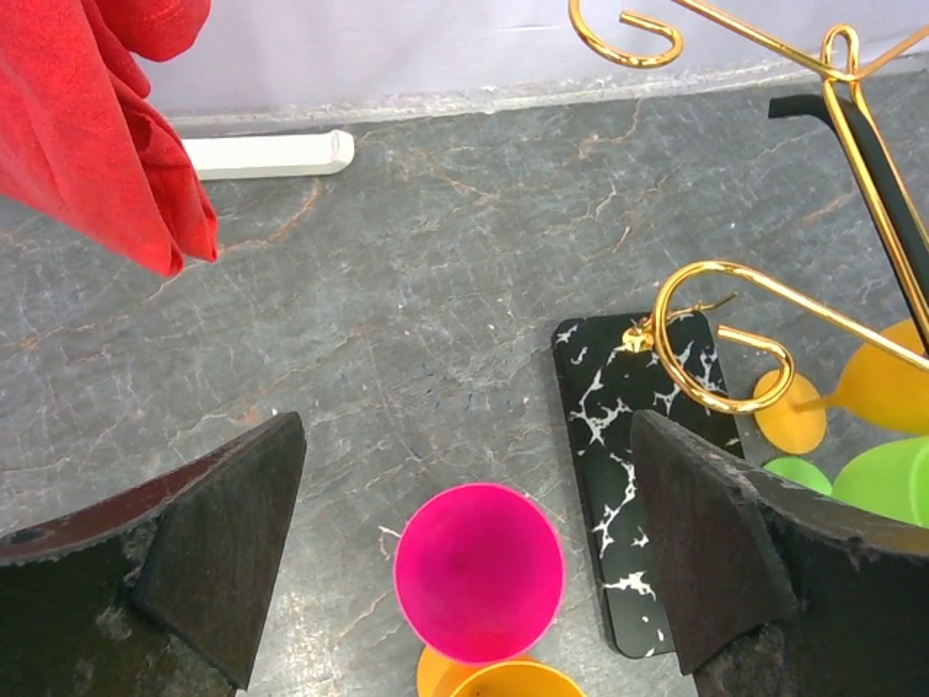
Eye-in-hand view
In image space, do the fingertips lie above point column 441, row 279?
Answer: No.
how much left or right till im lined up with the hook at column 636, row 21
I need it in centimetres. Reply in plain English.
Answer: To be in line with the hook at column 636, row 21, the fingertips should slide 7.3cm to the right.
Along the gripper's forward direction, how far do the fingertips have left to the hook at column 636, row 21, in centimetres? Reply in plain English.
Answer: Looking down the gripper's axis, the fingertips are behind the hook at column 636, row 21 by 17.9cm.
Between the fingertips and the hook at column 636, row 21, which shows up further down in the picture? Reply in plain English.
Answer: In the picture, the fingertips appear further down.
